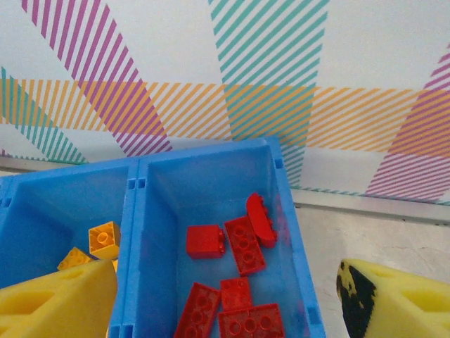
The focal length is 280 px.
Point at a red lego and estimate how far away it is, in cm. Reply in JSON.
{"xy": [195, 323], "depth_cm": 28.5}
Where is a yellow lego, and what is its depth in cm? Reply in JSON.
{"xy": [105, 235], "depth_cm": 33.9}
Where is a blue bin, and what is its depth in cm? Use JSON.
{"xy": [157, 195], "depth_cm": 30.9}
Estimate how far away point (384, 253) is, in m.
0.32
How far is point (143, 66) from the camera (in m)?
0.28
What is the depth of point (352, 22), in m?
0.20
